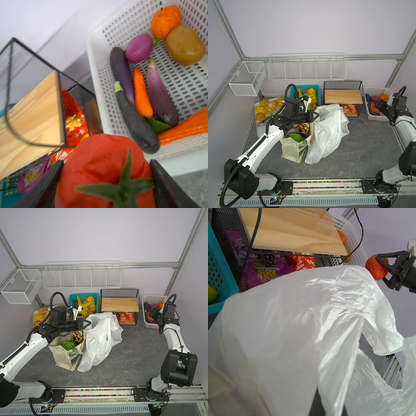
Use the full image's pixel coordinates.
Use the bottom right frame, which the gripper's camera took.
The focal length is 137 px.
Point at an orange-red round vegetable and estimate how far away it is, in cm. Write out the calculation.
Position in the image: (375, 271)
Opposite edges: (369, 257), (382, 278)
Apparent size = √((382 - 369)² + (278 - 257)²) = 25 px
Actual size ≈ 7.4 cm
Depth = focal length × actual size / apparent size = 137 × 7.4 / 25 = 40.6 cm
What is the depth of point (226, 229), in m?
0.308
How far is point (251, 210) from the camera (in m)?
0.242
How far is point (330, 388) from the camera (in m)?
0.080
